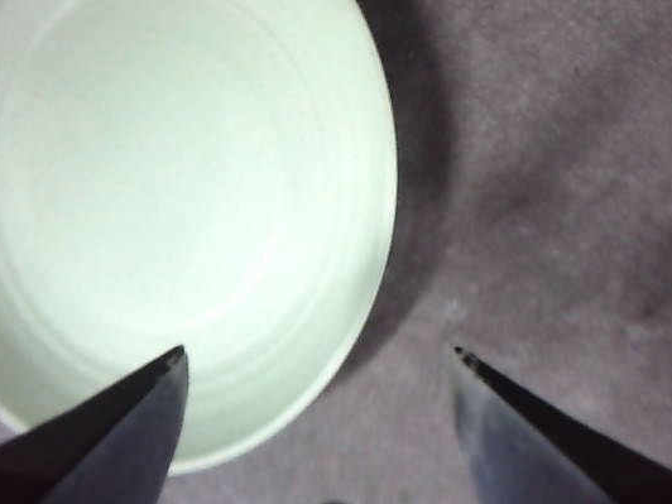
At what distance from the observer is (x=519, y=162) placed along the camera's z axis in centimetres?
17.2

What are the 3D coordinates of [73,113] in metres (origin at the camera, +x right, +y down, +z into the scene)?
(-0.100, -0.053, 0.216)

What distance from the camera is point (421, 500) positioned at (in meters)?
0.19

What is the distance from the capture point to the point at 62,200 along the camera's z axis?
22.2 centimetres

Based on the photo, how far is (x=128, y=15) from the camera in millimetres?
204

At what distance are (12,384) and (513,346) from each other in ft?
0.61

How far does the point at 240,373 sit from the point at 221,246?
4.5cm

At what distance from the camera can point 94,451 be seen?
3.30 inches

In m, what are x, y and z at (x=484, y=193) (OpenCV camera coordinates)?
(0.046, -0.018, 0.176)

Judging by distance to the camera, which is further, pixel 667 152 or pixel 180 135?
pixel 180 135

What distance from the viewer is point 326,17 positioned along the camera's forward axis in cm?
16.8

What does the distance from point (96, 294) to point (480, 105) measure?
15.8 cm

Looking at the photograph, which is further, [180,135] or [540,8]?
[180,135]

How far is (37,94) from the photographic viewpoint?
220mm

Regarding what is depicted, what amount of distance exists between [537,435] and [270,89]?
5.56 inches

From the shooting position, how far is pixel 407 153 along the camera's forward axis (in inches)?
7.19

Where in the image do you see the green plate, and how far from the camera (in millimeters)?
(140, 177), 210 millimeters

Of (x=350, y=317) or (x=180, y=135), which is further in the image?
(x=180, y=135)
